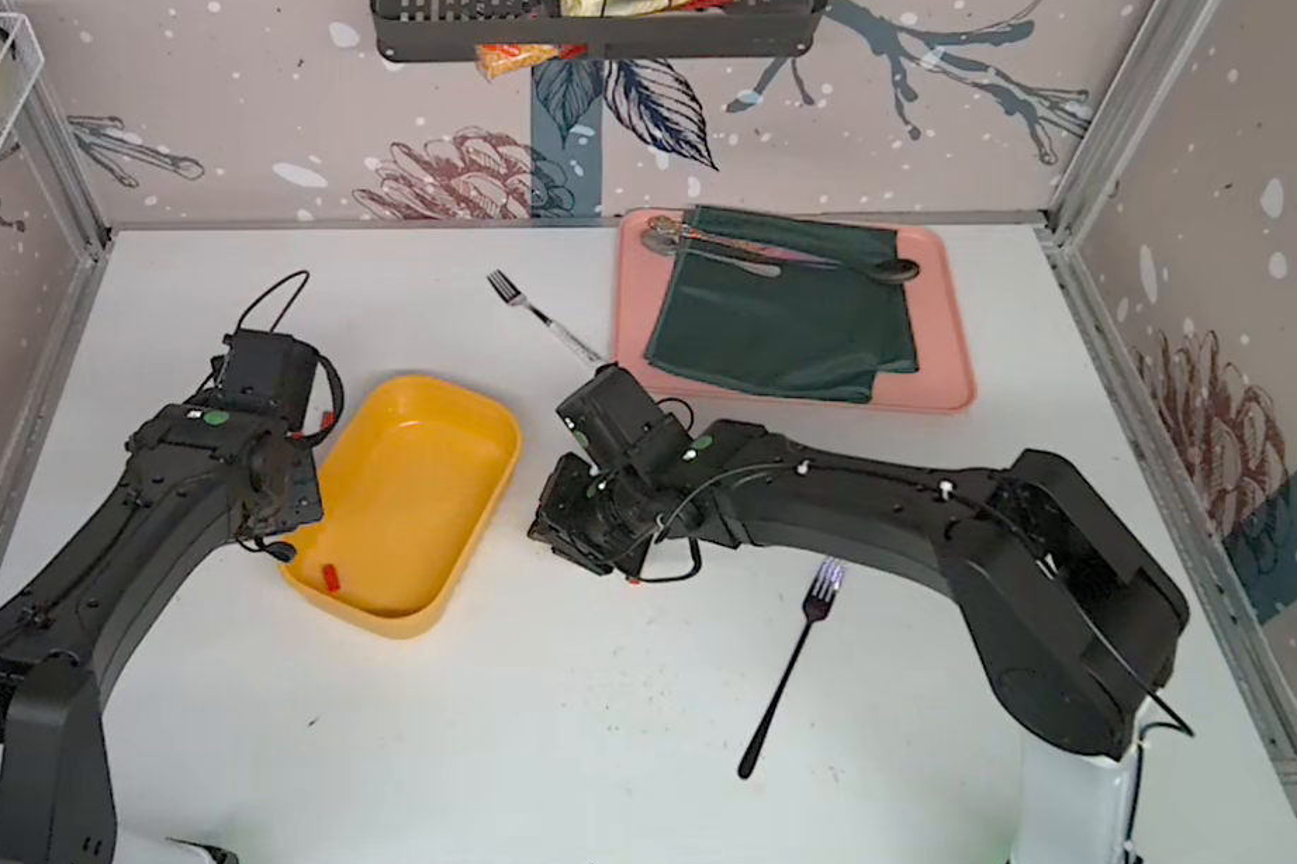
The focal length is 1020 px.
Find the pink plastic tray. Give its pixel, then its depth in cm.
(941, 314), 113.3 cm
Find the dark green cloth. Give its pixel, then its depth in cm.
(822, 335), 112.4 cm
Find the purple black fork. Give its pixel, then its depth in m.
(832, 580), 0.929 m
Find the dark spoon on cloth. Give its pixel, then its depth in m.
(725, 248), 1.209 m
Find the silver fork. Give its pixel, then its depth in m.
(501, 286), 1.166 m
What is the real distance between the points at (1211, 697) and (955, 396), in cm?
33.8
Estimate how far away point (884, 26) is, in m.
1.11
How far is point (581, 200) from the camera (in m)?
1.25
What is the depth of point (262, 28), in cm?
108.8
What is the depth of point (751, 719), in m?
0.86
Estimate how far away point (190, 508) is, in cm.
57.0
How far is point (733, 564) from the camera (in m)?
0.95
